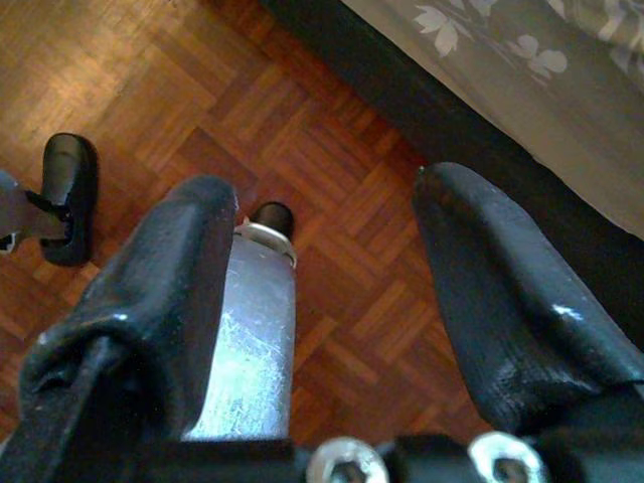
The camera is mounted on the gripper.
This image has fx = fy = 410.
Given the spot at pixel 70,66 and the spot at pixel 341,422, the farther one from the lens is the spot at pixel 341,422.
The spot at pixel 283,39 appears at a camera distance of 608 mm.
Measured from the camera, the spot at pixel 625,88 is 238 mm away.
